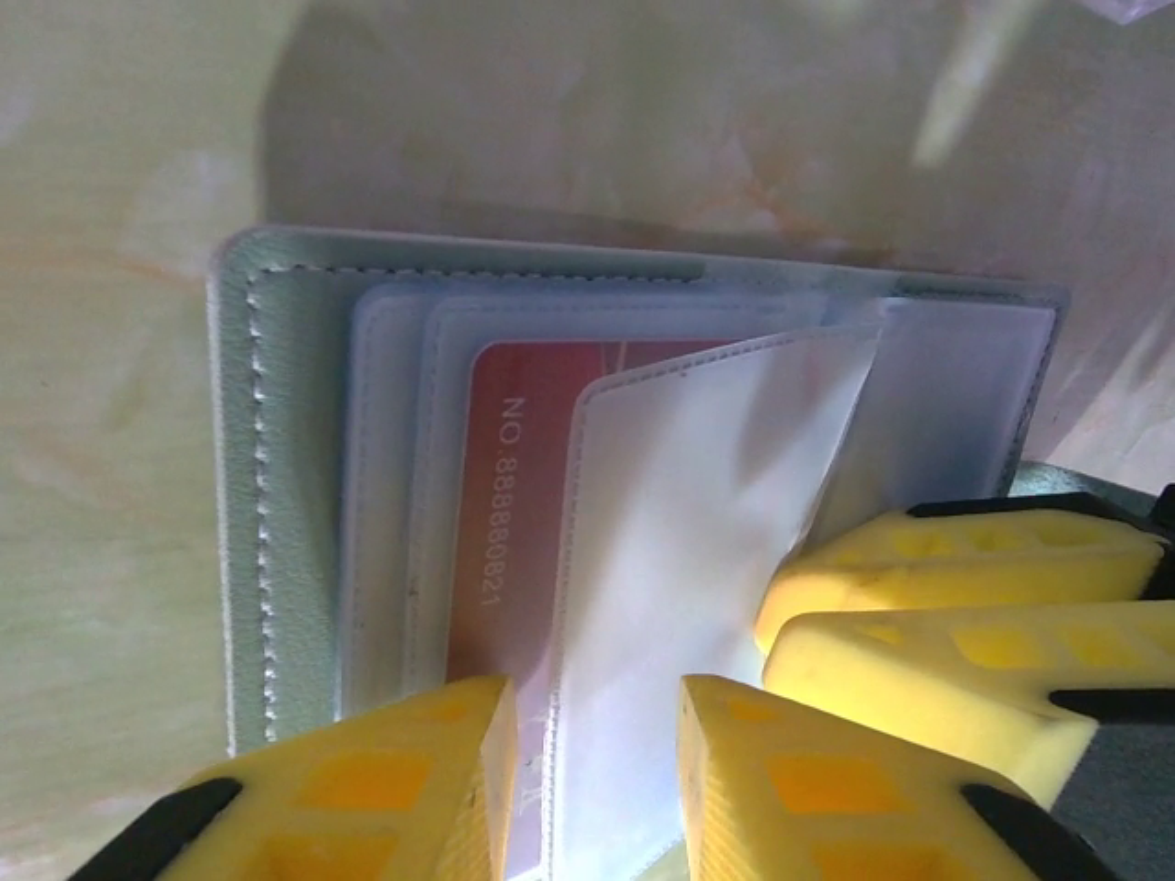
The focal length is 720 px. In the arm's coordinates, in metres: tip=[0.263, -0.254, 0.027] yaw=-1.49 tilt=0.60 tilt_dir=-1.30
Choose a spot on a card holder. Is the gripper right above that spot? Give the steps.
Card holder: pixel (276, 459)
Spot straight below the gripper: (570, 639)
Gap right in the picture: about -0.032 m
Gap up in the picture: about 0.033 m
Picture right, in the arm's axes = (cos(yaw), sin(yaw)) = (cos(-1.49), sin(-1.49)) = (0.081, -0.997)
Picture up, in the arm's axes = (-sin(yaw), cos(yaw)) = (0.997, 0.081)
Move = gap right * picture right + gap up * picture up = -0.032 * (0.081, -0.997) + 0.033 * (0.997, 0.081) = (0.030, 0.035) m
Target = tip + move = (0.263, -0.254) + (0.030, 0.035) = (0.293, -0.219) m
Distance to move = sqrt(0.030^2 + 0.035^2) = 0.046 m
Lined up (within 0.02 m)? 0.046 >= 0.02, so no
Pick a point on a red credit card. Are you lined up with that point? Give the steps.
Red credit card: pixel (505, 533)
Spot straight below the gripper: (570, 639)
Gap right in the picture: about -0.009 m
Gap up in the picture: about 0.020 m
Picture right, in the arm's axes = (cos(yaw), sin(yaw)) = (cos(-1.49), sin(-1.49)) = (0.081, -0.997)
Picture up, in the arm's axes = (-sin(yaw), cos(yaw)) = (0.997, 0.081)
Move = gap right * picture right + gap up * picture up = -0.009 * (0.081, -0.997) + 0.020 * (0.997, 0.081) = (0.019, 0.011) m
Target = tip + move = (0.263, -0.254) + (0.019, 0.011) = (0.282, -0.243) m
Distance to move = sqrt(0.019^2 + 0.011^2) = 0.022 m
Lined up (within 0.02 m)? 0.022 >= 0.02, so no
